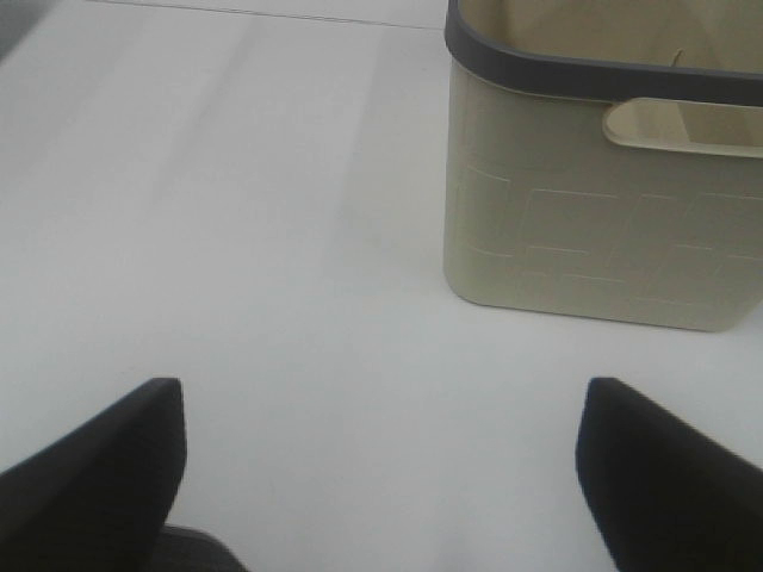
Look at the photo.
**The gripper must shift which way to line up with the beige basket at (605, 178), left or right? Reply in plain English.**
Right, judging by the image.

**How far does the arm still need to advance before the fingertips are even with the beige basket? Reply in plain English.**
Approximately 209 mm.

